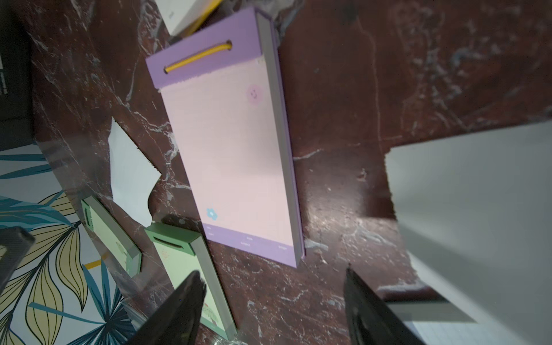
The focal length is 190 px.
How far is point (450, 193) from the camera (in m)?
0.083
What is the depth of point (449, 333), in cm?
9.8
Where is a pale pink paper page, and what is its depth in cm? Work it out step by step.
Location: (217, 105)
Edge pixels: (211, 72), (260, 236)
Size in the image = sqrt((260 - 211)^2 + (236 - 72)^2) = 171 px
Actual size: about 10.9 cm
Distance from the camera = focal length * actual size / size in the image = 190 * 10.9 / 171 = 12.1 cm
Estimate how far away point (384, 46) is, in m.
0.082
